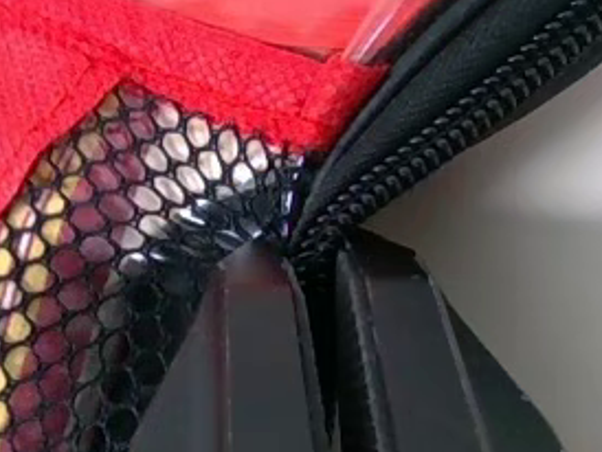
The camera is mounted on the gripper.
**Question:** Estimate the distance between the camera and pixel <60, 299>. Measure in cm.
**Answer:** About 10.0 centimetres

**Question:** Distance, pixel <132, 137> to pixel <104, 268> in cm?
**Answer:** About 1.6 centimetres

**Question:** Which of these two is further from the camera: pixel <88, 29>, pixel <286, 382>?
**Answer:** Pixel <88, 29>

**Question:** From where this photo was taken, how far away is pixel <132, 137> in cm?
**Answer:** About 10.2 centimetres

**Question:** How far is pixel <343, 115> from where the picture was taken in cm?
**Answer:** About 8.9 centimetres

**Question:** How far is pixel <88, 29> located from pixel <95, 185> in cm?
**Answer:** About 2.3 centimetres

